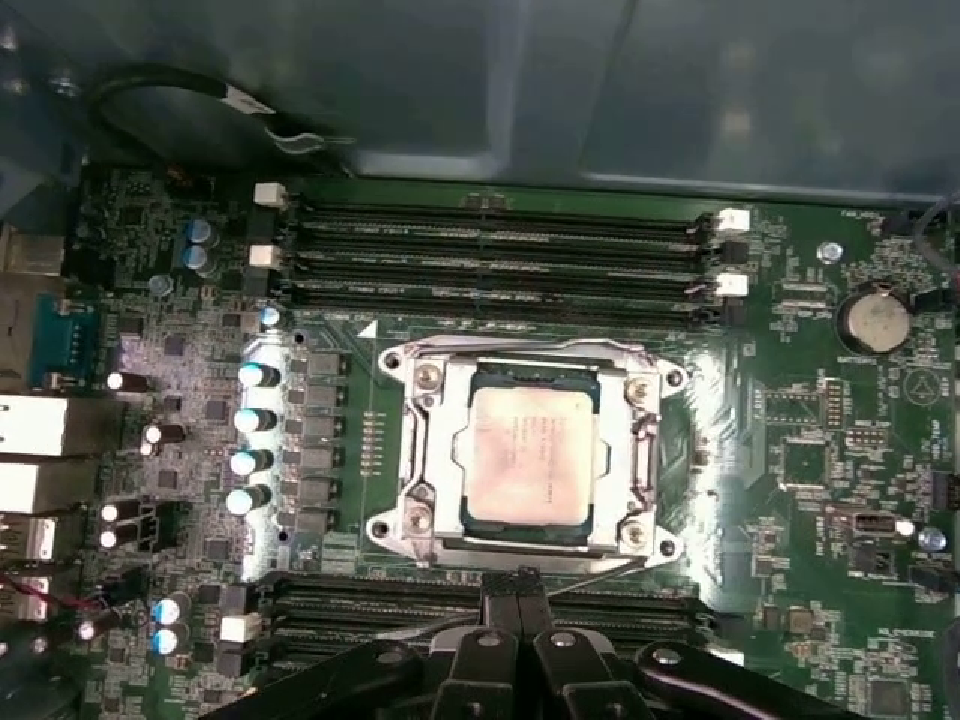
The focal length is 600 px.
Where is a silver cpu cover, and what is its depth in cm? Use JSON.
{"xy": [534, 456], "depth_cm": 18.9}
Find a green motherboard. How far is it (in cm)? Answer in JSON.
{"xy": [804, 453], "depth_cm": 19.7}
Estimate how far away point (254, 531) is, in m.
0.196
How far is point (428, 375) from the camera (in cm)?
19.5
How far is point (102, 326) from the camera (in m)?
0.202
